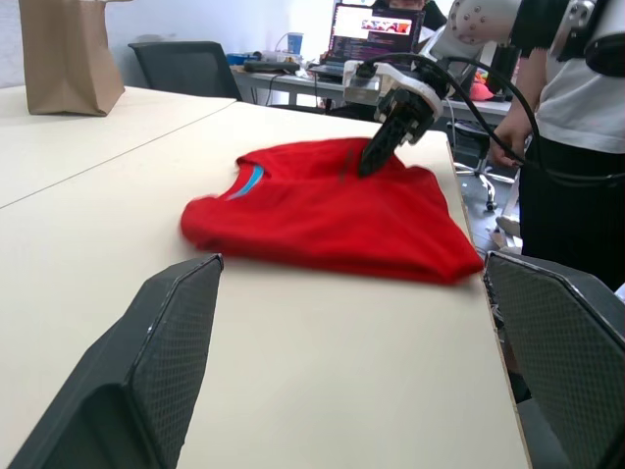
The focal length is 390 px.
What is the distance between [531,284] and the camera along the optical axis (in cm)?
8.1

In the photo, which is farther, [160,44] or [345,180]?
[160,44]

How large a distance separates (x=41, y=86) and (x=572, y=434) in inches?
27.15

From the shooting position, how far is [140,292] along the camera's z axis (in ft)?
0.23

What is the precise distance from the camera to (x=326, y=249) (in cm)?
27.9

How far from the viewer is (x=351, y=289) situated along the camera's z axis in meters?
0.26

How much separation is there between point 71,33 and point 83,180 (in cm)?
30.5

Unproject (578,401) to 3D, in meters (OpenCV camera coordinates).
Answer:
(0.046, 0.029, 0.067)

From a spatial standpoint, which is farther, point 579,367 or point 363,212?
point 363,212

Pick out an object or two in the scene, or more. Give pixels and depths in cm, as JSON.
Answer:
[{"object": "person", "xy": [587, 146], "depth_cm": 67.5}]

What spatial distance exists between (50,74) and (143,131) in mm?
171

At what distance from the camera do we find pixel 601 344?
0.06 meters

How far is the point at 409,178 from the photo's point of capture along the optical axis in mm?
414

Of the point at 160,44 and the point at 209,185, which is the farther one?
the point at 160,44

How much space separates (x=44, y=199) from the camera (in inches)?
12.77

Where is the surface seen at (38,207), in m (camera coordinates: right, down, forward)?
(-0.224, -0.022, 0.312)

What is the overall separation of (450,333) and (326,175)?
0.23 metres

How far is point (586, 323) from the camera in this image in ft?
0.21
